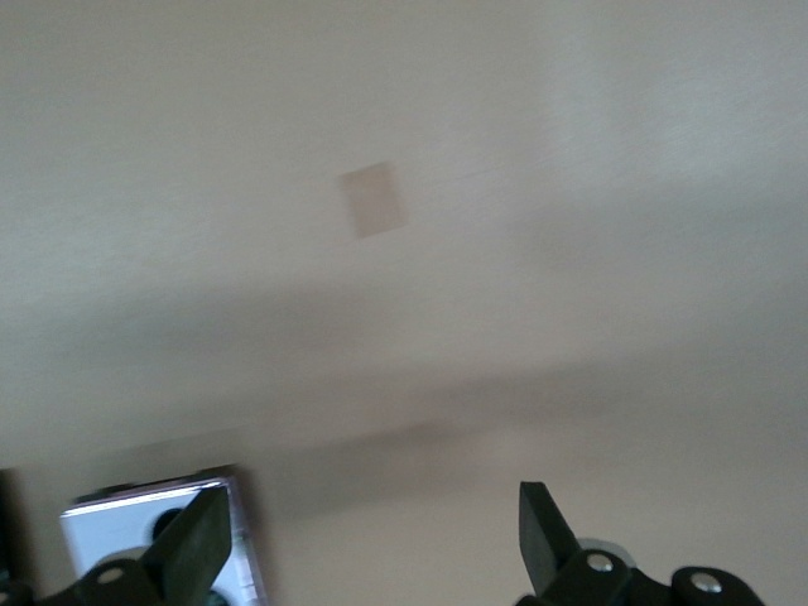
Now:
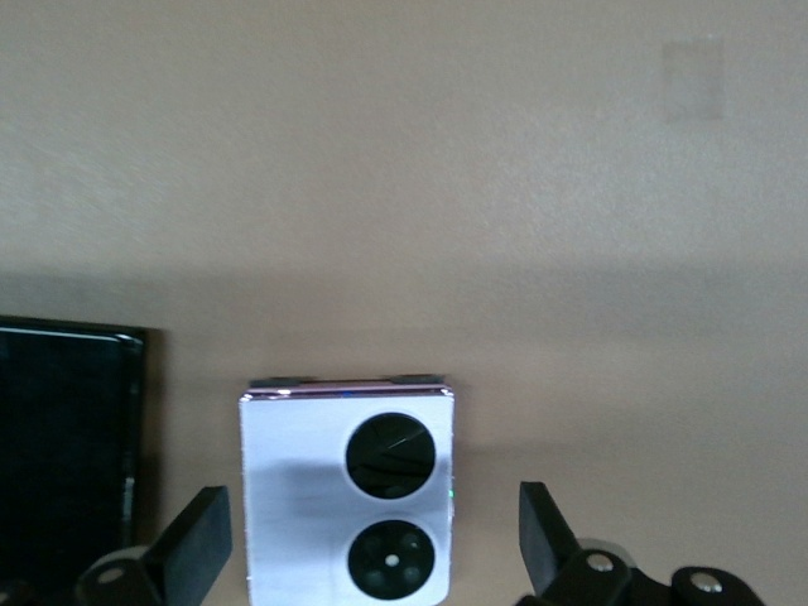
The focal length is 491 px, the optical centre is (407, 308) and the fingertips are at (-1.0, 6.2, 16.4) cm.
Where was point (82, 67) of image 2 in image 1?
out of view
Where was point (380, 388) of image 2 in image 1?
[168, 489]
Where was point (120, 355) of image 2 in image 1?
out of view
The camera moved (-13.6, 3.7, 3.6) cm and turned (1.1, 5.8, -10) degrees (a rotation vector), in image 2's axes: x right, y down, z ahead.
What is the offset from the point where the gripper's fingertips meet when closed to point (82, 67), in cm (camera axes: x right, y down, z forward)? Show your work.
Match in image 1: out of view, so can't triangulate
Depth ~ 15.9 cm
Right of the camera ~ -10.7 cm
Down from the camera ~ -7.9 cm
Offset = (right, down, depth) - fingertips = (-10.7, -7.9, 15.9) - (-1.0, 6.2, 16.4) = (-9.7, -14.1, -0.5) cm
Between the fingers? no
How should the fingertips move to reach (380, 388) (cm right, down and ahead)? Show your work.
Match in image 1: (168, 489)
Lens distortion: small
With the camera's turn undone = (168, 489) rotated by (-1.1, -5.8, 10) degrees = (70, 459)
Shift in x = 70 - 380 = -310 px
Pixels from centre = 70 - 407 = -337 px
Depth = (focal length * move right - pixels from centre * move ahead) / shift = (491 * (-13.6) - (-337) * 3.6) / (-310) = (-6677.6 - (-1213.2)) / (-310) = -5464.4 / (-310) = 17.6 cm
Right of the camera = (x - centre x) * depth / focal length = (380 - 407) * 17.6 / 491 = -1.0 cm
Down from the camera = (y - centre y) * depth / focal length = (388 - 308) * 17.6 / 491 = 2.9 cm
Offset = (right, down, depth) - fingertips = (-1.0, 2.9, 17.6) - (-1.0, 6.2, 16.4) = (0.0, -3.3, 1.2) cm
Between the fingers? no
